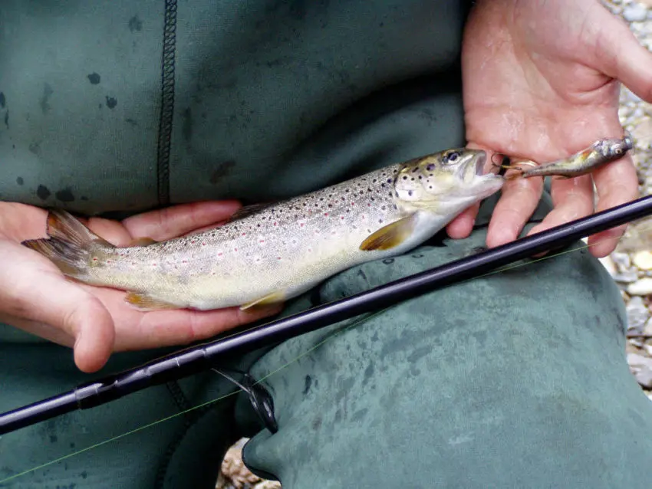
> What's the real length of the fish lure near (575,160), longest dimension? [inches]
Roughly 2.7 inches
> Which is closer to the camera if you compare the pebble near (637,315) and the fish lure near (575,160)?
The fish lure
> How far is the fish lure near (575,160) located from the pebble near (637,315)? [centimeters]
Roughly 25.3 centimeters
